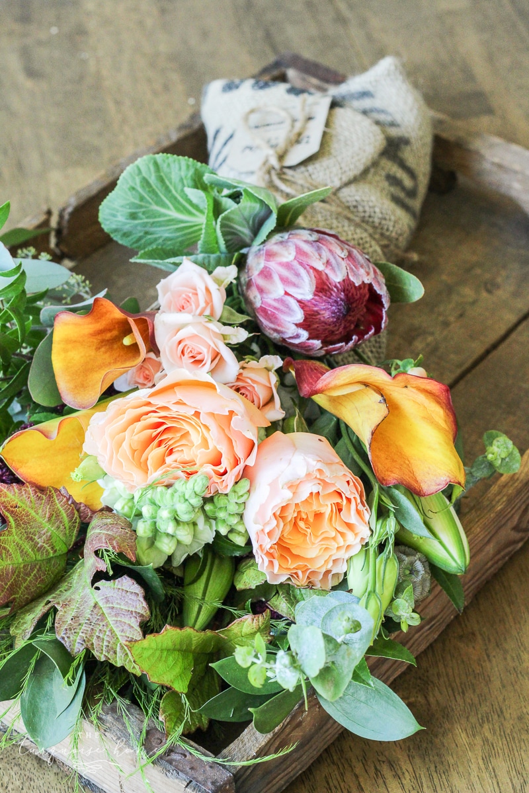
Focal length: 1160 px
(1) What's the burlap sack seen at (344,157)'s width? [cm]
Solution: 16.5 centimetres or so.
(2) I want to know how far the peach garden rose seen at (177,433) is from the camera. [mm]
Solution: Roughly 559 millimetres.
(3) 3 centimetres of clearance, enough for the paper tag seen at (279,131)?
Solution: Nope.
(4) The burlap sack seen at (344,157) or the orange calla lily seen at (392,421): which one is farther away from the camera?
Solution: The burlap sack sits farther back.
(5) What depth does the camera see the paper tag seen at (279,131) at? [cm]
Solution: 78.4 centimetres, roughly.
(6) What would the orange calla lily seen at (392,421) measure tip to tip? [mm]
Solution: Somewhere around 100 millimetres.
